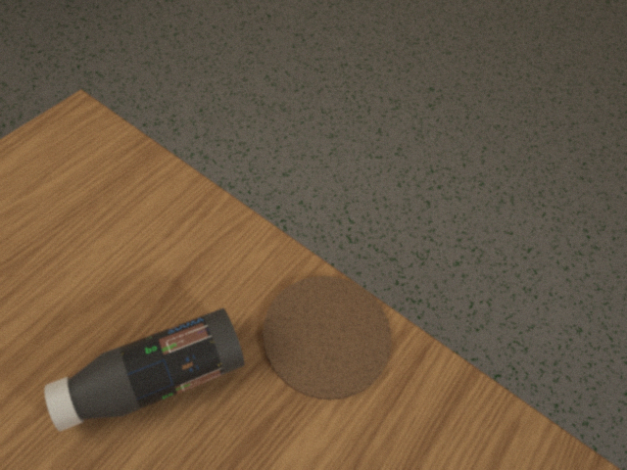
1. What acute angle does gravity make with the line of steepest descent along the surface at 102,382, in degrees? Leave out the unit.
69
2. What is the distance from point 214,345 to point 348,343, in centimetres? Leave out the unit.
10
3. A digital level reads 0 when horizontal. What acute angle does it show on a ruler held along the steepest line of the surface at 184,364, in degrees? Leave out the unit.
35
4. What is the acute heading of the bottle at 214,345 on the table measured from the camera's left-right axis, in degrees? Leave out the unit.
26
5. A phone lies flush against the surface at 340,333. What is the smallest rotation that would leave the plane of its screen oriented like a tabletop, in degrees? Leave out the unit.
0
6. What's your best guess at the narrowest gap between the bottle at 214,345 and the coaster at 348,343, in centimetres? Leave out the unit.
2
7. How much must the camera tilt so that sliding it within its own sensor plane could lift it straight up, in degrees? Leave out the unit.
57
